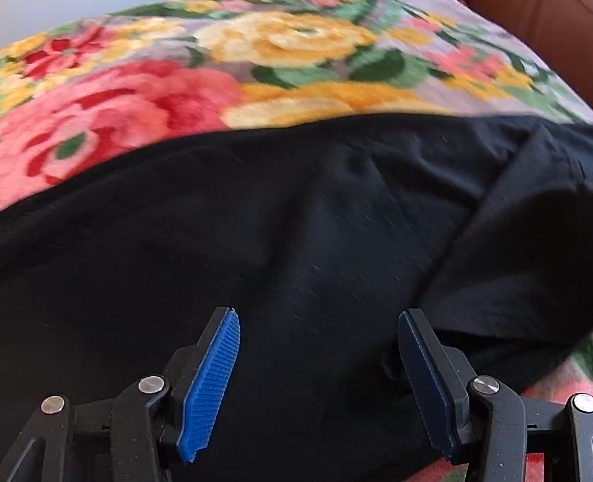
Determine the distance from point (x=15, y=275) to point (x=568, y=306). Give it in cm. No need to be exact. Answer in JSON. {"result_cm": 37}
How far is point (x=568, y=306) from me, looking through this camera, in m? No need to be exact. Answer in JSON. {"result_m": 0.18}
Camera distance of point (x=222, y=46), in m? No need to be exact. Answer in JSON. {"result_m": 0.45}
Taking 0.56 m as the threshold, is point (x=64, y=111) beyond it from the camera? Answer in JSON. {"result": false}
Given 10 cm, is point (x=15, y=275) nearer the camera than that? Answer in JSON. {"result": false}
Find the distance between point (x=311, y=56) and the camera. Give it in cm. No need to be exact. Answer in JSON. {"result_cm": 42}
